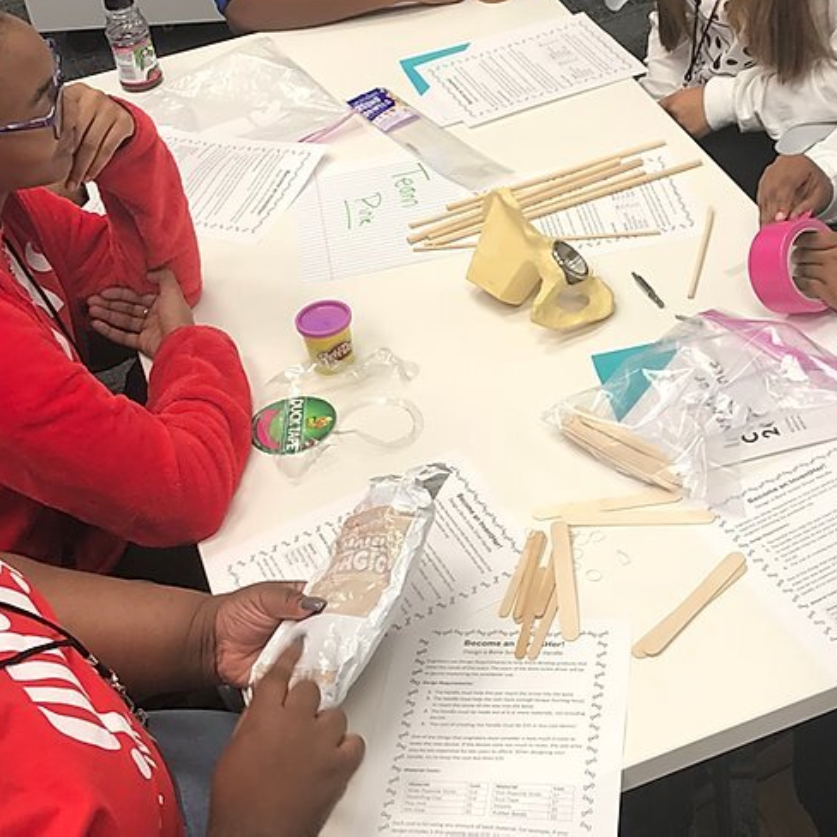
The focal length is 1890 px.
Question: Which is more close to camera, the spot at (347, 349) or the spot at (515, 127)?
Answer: spot at (347, 349)

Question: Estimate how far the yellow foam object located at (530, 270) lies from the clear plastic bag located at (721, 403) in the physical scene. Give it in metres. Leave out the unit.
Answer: 0.26

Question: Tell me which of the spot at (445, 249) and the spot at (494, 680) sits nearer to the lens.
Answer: spot at (494, 680)

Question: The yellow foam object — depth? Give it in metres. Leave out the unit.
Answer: 1.86

